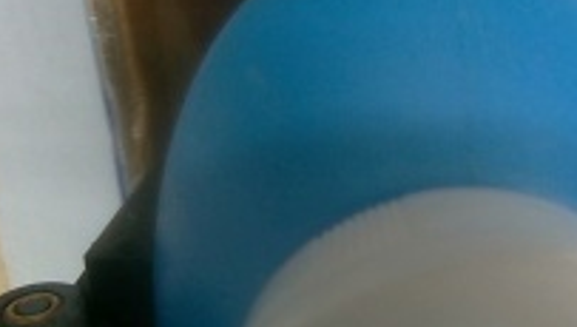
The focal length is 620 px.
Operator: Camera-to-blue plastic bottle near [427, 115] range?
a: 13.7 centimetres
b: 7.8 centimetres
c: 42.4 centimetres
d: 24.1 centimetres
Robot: b: 7.8 centimetres
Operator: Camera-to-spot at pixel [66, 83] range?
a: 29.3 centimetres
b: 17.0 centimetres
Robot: a: 29.3 centimetres
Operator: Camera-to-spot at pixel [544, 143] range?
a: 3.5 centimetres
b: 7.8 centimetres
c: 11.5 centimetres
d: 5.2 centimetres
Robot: b: 7.8 centimetres
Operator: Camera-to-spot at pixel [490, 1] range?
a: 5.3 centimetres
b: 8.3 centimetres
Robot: b: 8.3 centimetres
